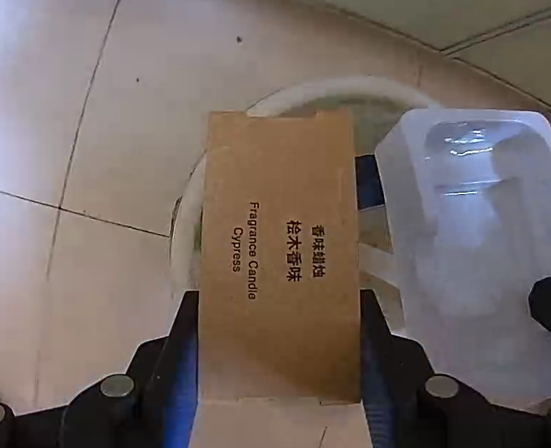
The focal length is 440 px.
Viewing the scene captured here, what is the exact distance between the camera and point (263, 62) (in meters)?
0.328

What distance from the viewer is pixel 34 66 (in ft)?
0.972

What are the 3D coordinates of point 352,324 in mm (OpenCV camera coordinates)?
(18, 23, 100)

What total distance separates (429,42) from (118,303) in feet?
1.113

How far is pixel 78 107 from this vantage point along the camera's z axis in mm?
309

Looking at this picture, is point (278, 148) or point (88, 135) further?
point (88, 135)

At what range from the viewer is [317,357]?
3.88 inches

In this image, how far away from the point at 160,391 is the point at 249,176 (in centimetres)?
5.6

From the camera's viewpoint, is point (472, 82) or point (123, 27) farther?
point (472, 82)

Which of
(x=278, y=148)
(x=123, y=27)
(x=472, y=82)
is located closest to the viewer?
(x=278, y=148)

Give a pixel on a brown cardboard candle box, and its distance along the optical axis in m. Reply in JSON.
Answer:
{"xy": [283, 247], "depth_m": 0.105}

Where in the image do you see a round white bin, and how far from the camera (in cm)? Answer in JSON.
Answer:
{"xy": [322, 94], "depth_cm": 22.1}

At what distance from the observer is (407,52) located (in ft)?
1.129

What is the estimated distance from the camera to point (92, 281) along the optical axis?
33.3 cm

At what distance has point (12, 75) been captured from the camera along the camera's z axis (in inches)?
11.55

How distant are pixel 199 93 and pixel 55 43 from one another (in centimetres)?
12.8

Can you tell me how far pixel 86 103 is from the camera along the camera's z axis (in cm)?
31.0

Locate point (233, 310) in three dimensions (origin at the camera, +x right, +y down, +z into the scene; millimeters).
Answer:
(-10, 20, 101)

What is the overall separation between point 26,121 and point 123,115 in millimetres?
83
